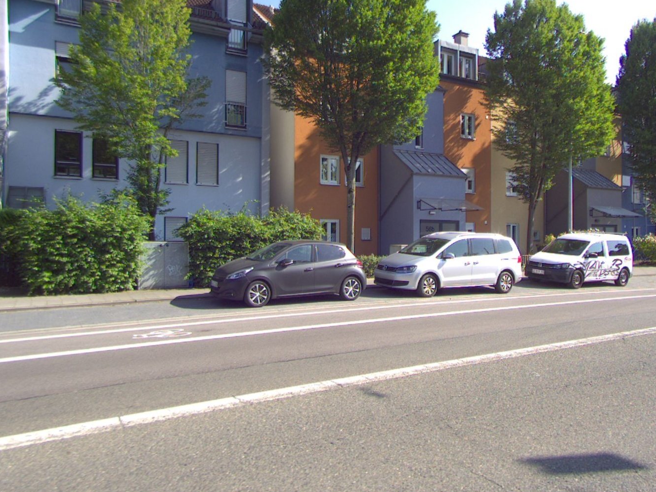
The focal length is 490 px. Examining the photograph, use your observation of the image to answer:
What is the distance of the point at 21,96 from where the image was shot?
1486cm

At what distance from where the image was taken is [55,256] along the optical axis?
11796 mm

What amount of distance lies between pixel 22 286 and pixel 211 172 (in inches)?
304

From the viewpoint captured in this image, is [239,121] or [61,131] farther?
[239,121]

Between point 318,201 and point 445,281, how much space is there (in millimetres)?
8622

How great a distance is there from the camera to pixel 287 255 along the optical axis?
13.1 m

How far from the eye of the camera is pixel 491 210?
85.1 ft

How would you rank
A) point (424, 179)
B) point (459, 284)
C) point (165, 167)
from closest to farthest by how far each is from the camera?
1. point (459, 284)
2. point (165, 167)
3. point (424, 179)

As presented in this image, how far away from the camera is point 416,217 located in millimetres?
20496

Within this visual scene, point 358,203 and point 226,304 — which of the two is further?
point 358,203

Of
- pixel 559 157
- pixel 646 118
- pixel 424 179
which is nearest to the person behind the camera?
pixel 424 179

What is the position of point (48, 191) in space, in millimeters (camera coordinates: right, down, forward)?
(-9079, -1709, 15554)

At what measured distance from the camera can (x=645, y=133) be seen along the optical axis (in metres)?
26.1

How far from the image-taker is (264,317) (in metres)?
9.29

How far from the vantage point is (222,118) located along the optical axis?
59.0 ft

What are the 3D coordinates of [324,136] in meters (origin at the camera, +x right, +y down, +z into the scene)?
(-0.13, -3.82, 17.51)

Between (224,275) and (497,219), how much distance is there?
62.3 ft

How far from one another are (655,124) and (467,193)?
36.1 ft

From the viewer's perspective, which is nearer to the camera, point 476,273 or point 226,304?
point 226,304

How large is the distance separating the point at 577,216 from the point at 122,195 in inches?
890

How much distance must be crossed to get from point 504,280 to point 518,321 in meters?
6.79

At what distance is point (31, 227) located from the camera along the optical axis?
38.2 feet

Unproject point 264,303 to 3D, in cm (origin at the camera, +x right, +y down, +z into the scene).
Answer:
(-146, 127, 1125)
